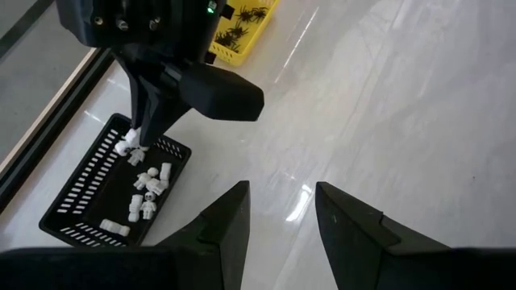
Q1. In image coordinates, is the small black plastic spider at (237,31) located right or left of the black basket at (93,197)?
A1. Right.

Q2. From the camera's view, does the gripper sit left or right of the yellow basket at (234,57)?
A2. Right.

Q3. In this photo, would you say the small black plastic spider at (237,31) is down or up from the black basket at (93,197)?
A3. Up.

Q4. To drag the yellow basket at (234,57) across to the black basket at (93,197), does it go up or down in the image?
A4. Down.

